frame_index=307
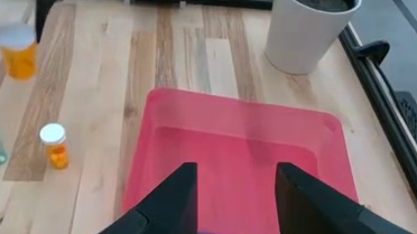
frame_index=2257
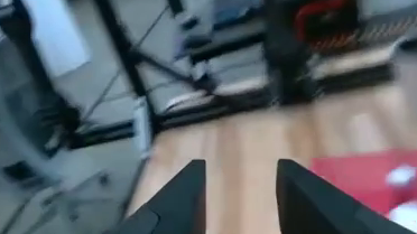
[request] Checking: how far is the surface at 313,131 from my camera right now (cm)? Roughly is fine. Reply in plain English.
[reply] Its depth is about 82 centimeters.
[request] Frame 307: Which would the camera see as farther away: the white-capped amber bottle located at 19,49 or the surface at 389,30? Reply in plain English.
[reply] The surface at 389,30 is further.
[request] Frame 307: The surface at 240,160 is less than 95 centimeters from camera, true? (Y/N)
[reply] Y
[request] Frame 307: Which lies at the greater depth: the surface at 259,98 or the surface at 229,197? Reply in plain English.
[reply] The surface at 259,98 is more distant.
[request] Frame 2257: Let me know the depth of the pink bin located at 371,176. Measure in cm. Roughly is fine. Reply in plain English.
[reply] Estimated at 61 centimeters.
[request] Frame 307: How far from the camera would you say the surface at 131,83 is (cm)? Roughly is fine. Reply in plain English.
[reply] Its depth is about 60 centimeters.
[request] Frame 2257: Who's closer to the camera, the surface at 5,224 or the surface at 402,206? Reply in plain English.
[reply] I'd say the surface at 402,206.
